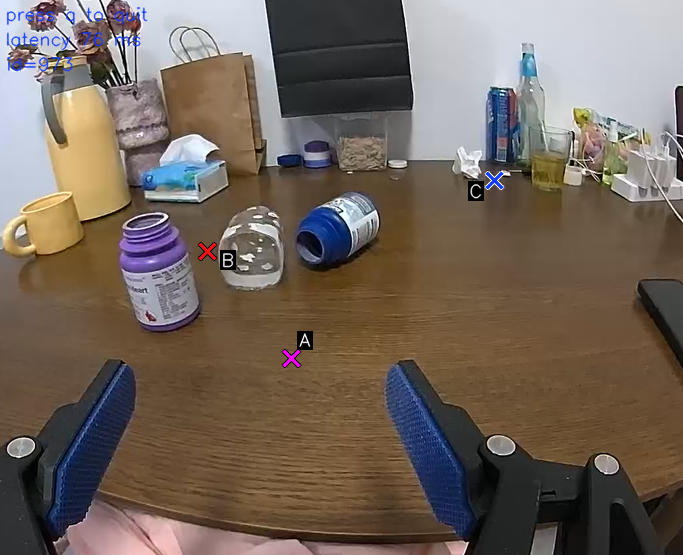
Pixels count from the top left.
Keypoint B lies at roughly 49.6 cm from the camera.
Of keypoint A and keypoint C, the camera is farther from keypoint C.
